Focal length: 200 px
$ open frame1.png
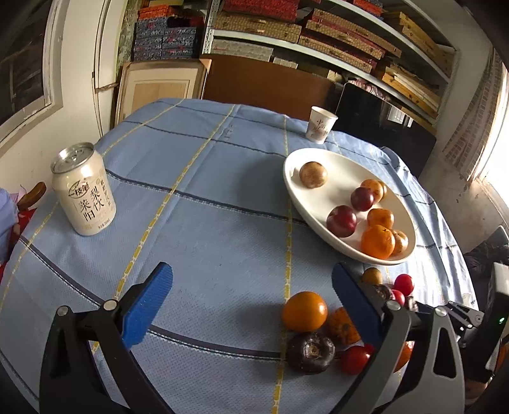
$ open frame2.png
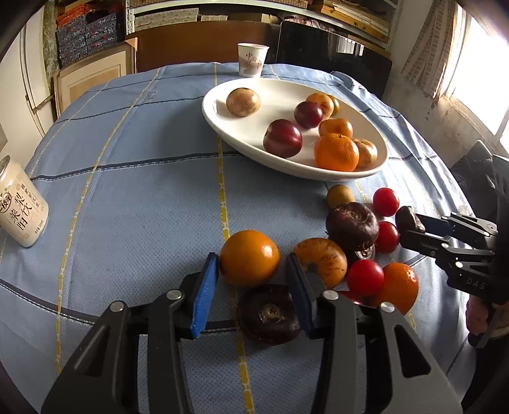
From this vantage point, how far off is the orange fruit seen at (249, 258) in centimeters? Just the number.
11.2
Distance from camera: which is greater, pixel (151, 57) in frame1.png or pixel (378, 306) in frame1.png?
pixel (151, 57) in frame1.png
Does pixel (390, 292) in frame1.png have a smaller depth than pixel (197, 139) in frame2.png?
Yep
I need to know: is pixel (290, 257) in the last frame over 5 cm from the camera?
Yep
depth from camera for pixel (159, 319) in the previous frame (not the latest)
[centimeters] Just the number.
13.8
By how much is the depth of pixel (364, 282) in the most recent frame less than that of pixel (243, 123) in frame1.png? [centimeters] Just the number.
34.9
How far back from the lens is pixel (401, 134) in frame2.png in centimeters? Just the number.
33.9
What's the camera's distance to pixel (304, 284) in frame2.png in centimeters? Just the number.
8.6
